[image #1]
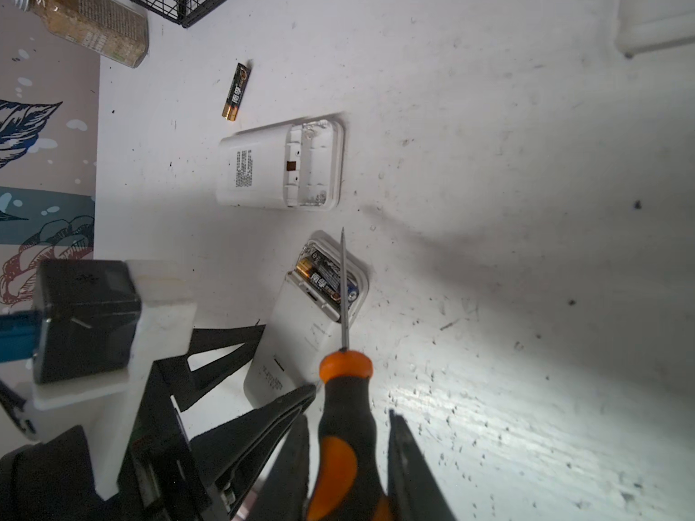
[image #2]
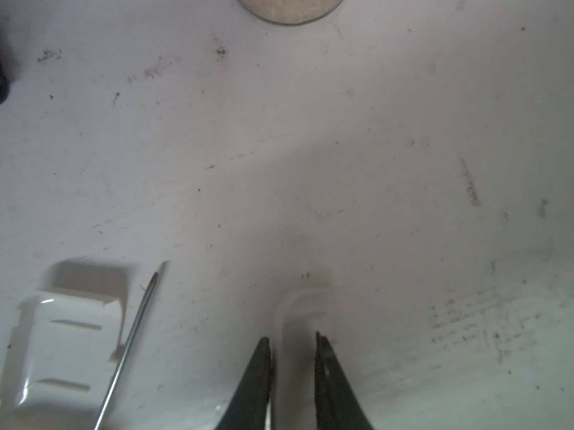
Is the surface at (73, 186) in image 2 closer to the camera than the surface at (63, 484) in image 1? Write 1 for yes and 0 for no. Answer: 1
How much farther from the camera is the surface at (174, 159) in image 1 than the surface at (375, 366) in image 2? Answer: 23.6 centimetres.
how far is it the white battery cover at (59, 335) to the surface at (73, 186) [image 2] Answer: 6.1 centimetres.
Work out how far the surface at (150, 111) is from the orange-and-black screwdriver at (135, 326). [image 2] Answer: 9.1 centimetres.
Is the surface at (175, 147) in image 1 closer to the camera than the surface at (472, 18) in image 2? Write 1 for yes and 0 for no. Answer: 0
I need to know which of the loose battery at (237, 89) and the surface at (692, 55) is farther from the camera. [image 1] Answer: The loose battery at (237, 89).
